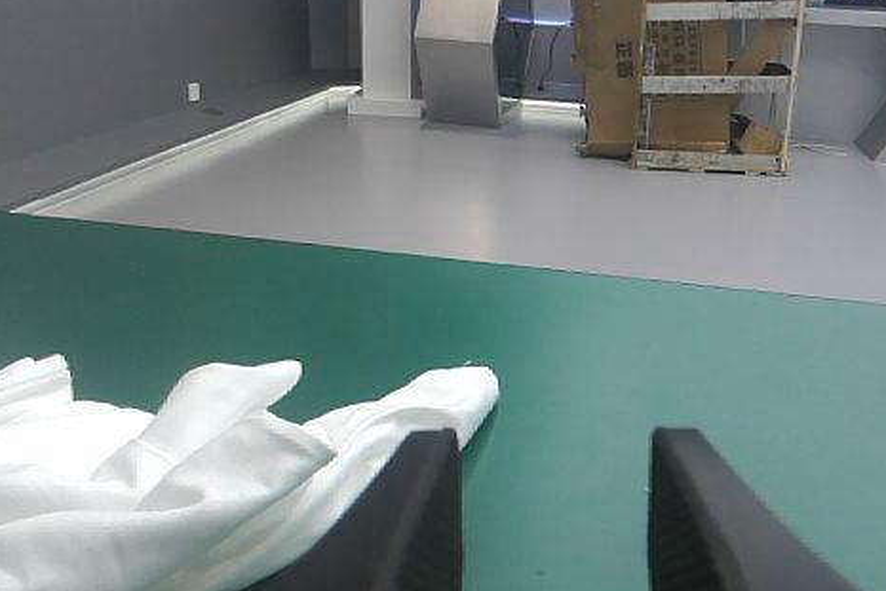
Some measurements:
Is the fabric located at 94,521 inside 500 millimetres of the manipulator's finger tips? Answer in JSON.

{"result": true}

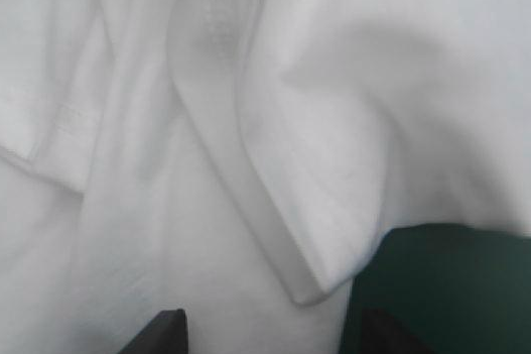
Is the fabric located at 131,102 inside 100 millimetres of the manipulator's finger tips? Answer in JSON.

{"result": true}

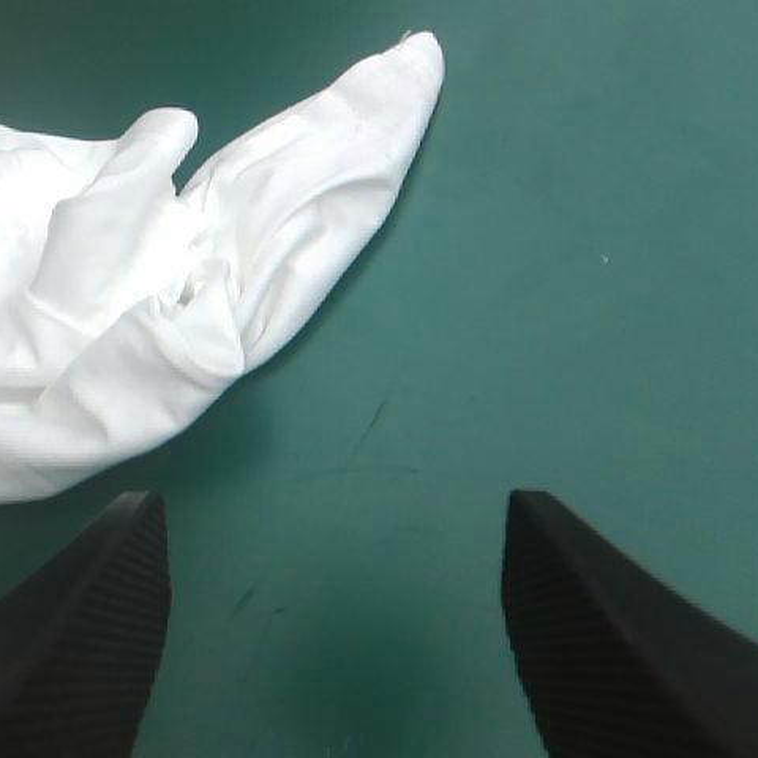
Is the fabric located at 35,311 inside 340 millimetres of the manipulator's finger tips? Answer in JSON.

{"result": true}

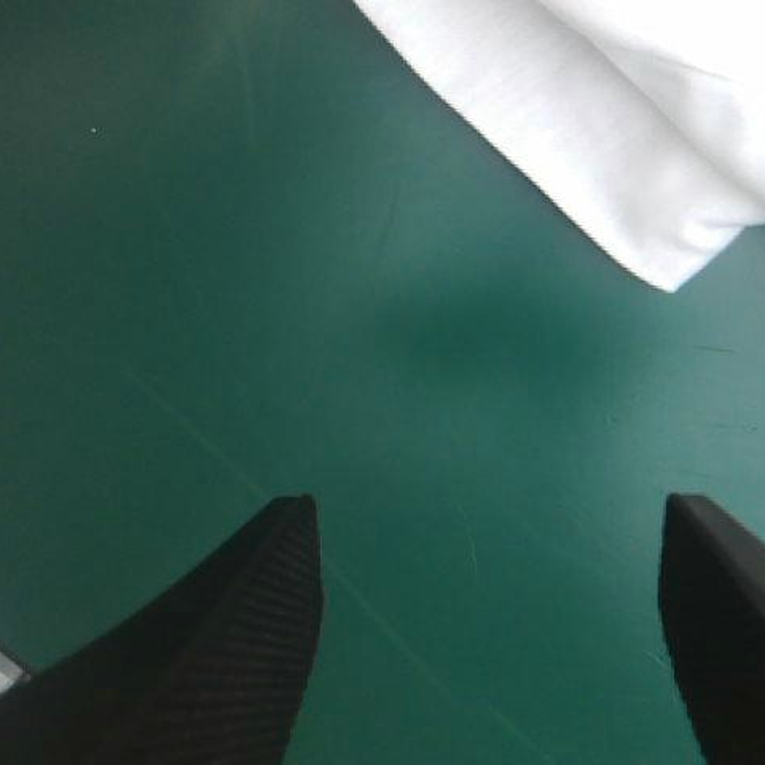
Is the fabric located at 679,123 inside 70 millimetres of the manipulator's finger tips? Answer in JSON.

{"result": false}

